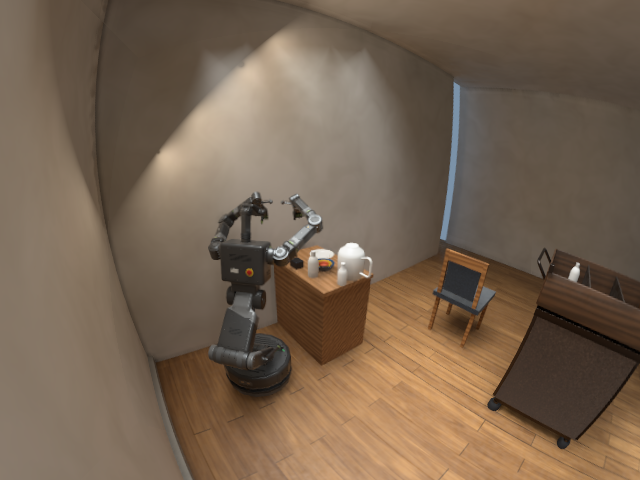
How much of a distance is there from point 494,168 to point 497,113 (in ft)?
3.165

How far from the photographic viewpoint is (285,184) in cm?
224.4

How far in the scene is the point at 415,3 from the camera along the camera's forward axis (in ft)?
4.935

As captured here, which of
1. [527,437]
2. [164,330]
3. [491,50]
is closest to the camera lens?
[527,437]

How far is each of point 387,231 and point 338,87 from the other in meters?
1.820

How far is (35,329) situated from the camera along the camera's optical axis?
0.314m

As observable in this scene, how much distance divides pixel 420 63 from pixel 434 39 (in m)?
0.681

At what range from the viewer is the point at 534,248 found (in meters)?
3.482

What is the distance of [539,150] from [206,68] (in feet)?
14.915

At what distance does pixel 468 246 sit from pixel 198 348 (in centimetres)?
465.6

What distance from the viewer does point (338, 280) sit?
191.5cm

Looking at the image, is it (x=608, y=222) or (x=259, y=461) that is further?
(x=608, y=222)

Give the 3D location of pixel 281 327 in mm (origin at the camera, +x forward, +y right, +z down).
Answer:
(2565, -382, 869)

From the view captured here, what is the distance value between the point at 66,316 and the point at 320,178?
221.7 cm

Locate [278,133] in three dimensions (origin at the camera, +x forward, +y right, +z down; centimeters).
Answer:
(205.6, -33.7, -86.5)

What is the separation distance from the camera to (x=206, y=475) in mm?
1076

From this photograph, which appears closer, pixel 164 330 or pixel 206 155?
pixel 206 155

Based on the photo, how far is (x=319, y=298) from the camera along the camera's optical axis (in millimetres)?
1894

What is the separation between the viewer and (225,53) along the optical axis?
157.0 cm

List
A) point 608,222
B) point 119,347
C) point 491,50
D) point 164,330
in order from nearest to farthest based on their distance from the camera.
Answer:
point 119,347
point 164,330
point 491,50
point 608,222

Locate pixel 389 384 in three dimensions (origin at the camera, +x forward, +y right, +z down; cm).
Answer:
(187.7, 55.0, 114.4)

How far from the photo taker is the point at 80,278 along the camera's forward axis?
2.374ft

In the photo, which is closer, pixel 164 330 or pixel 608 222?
pixel 164 330
